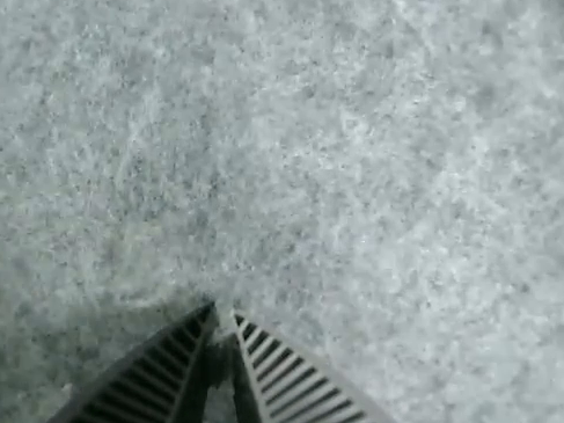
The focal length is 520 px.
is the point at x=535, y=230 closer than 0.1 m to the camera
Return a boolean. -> False
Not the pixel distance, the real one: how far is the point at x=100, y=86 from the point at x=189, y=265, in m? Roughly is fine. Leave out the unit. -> 0.06
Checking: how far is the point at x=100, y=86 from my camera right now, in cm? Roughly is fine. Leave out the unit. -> 15
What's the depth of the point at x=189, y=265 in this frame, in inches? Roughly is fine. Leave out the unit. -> 5
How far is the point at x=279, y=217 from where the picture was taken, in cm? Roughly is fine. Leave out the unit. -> 14
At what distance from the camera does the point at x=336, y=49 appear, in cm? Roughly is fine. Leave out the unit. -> 15
